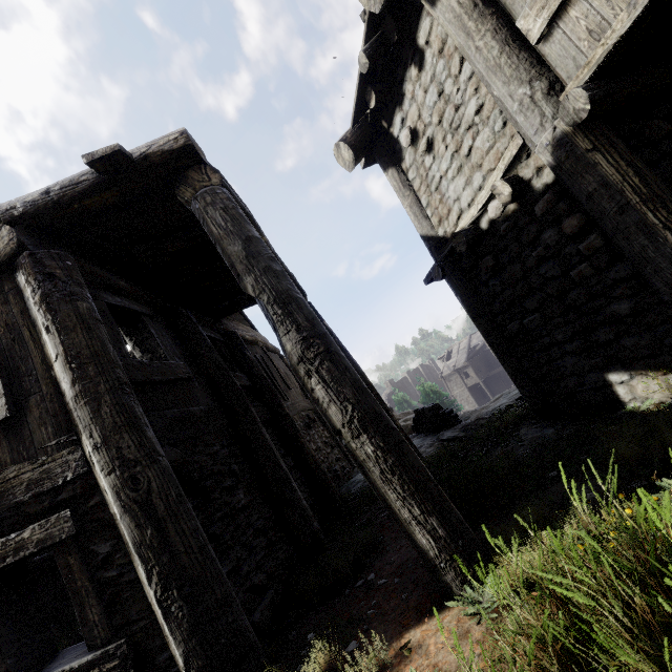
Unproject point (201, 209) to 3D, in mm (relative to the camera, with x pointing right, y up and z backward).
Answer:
(-1369, 1284, -3410)

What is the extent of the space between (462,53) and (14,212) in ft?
17.9

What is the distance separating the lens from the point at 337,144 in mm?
6203

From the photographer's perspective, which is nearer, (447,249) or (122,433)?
(122,433)

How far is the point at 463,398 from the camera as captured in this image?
4681 cm

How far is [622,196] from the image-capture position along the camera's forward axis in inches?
121

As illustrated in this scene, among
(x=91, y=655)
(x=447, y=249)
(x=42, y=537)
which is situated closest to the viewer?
(x=91, y=655)

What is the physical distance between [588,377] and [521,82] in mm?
3489

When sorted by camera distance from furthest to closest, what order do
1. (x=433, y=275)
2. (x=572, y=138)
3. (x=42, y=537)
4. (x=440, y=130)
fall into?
(x=433, y=275), (x=440, y=130), (x=572, y=138), (x=42, y=537)

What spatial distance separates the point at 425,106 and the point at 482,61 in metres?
1.37

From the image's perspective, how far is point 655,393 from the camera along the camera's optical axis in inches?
141

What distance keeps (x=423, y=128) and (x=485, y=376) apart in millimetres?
45576

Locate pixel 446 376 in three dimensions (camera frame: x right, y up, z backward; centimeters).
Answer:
(1588, -579, -4816)

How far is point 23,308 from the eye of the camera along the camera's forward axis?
3.57 metres

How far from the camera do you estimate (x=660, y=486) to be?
93.2 inches

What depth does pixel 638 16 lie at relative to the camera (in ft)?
8.54

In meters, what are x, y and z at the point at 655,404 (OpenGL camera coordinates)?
(3.41, -0.73, -3.58)

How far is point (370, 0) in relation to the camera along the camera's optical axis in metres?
4.08

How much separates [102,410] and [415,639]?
3.11m

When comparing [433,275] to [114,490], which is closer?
[114,490]

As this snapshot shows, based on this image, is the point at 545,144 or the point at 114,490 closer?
the point at 114,490

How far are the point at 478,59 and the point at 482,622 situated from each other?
5.20 meters

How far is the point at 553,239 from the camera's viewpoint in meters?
3.95
